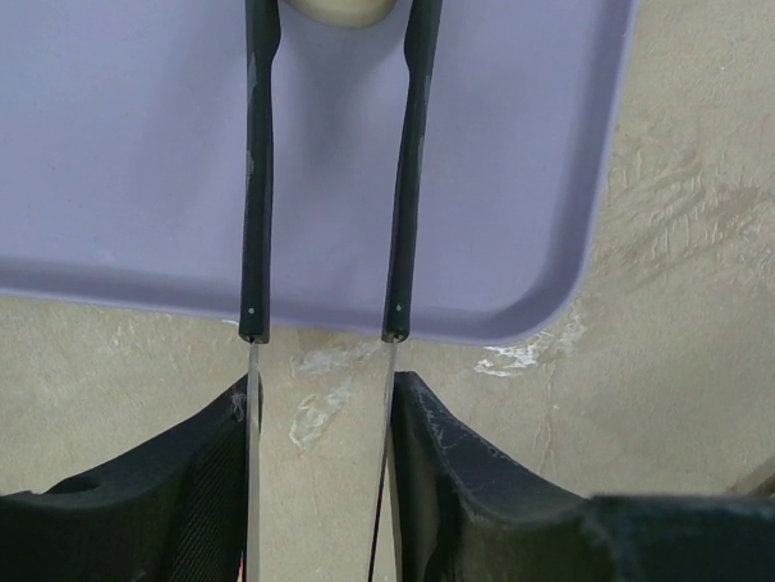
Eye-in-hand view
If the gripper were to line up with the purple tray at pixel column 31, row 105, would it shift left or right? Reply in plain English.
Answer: In the photo, the purple tray at pixel column 31, row 105 is found to the left of the gripper.
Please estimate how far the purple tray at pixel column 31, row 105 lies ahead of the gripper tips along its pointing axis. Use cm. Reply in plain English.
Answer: The axial distance from the jaws to the purple tray at pixel column 31, row 105 is 7.9 cm.
